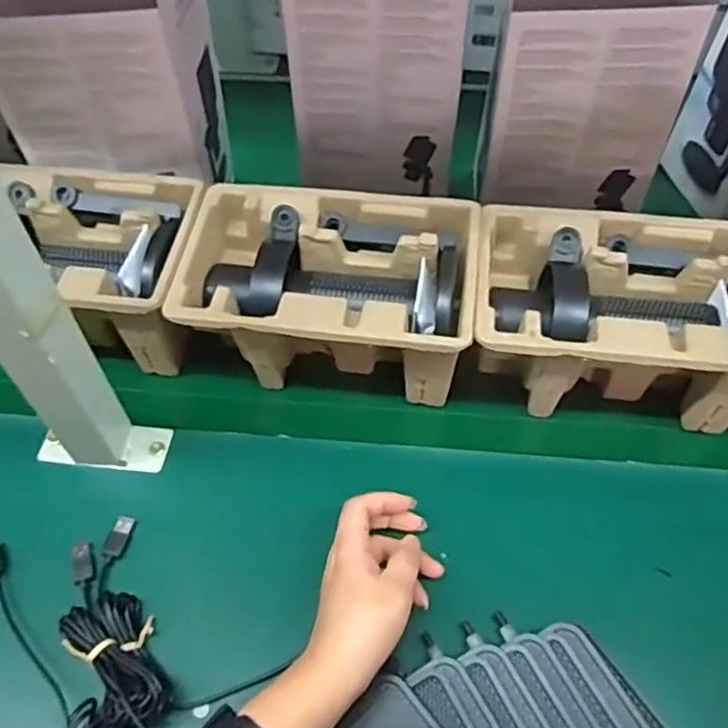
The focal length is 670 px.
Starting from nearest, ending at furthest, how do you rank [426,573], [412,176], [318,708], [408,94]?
[318,708] → [426,573] → [408,94] → [412,176]

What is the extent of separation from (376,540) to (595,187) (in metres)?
0.376

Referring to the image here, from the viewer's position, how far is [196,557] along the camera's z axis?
49.9 cm

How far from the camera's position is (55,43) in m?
0.499

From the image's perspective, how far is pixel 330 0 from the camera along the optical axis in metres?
0.528

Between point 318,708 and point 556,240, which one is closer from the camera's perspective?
point 318,708

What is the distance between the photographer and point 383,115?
615 millimetres

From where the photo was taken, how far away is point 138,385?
56.6 centimetres

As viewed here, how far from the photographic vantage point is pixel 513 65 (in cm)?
52.6

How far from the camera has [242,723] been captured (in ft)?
1.220

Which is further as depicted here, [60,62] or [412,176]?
[412,176]

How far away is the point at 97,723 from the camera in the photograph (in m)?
0.412

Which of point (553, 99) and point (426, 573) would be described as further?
point (553, 99)

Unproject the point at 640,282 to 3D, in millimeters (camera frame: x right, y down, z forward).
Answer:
(223, -66, 547)

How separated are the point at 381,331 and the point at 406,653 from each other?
0.719 feet

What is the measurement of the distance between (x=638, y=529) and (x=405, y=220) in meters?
0.305

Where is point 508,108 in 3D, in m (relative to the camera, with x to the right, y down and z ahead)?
(0.116, -0.205, 0.549)

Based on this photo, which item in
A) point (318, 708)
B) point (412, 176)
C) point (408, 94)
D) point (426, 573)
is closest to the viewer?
point (318, 708)

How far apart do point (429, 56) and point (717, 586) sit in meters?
0.472

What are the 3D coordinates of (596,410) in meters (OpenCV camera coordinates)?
(0.200, 0.040, 0.579)

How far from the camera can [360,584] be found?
1.309 ft

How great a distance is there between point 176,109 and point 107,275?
5.88 inches

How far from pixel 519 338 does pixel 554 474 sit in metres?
0.125
